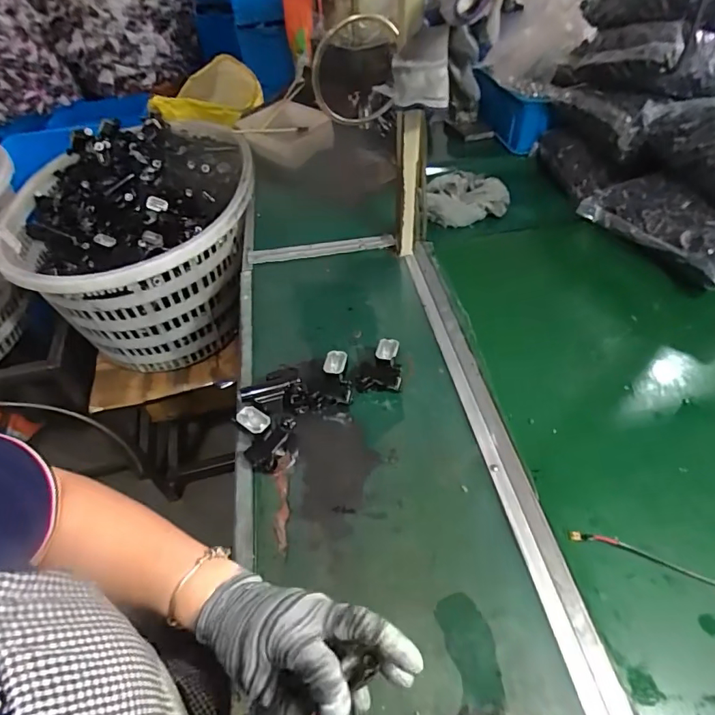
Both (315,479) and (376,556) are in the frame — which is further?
(315,479)

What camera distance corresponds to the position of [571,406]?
0.593 metres

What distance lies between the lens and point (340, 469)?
0.532 metres

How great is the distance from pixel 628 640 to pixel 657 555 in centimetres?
9.2

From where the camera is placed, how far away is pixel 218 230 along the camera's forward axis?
84.9 cm

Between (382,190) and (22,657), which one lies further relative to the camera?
(382,190)

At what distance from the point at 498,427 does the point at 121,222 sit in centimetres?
90.9

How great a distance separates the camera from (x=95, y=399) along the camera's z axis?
980 mm

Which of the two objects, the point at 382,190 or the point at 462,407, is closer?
the point at 462,407

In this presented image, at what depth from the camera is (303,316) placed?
73.4 cm

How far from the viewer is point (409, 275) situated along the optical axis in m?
0.777

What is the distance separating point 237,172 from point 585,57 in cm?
75.2

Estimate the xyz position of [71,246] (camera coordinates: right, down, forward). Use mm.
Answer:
(-615, -238, 996)

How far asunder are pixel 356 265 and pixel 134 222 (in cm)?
53.6

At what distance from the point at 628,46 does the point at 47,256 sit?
121.0 cm

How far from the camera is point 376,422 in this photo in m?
0.582

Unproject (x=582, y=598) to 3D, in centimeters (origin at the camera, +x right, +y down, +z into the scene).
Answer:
(21.2, 22.7, 43.6)

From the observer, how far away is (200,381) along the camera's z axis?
100.4 cm

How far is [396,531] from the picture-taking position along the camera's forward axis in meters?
0.485

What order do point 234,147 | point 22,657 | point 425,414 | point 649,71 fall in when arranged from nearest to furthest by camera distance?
1. point 22,657
2. point 425,414
3. point 649,71
4. point 234,147

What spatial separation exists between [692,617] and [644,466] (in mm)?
157

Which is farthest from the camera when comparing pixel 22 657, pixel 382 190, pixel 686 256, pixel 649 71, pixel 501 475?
pixel 382 190

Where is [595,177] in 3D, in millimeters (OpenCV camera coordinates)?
(458, -345, 890)
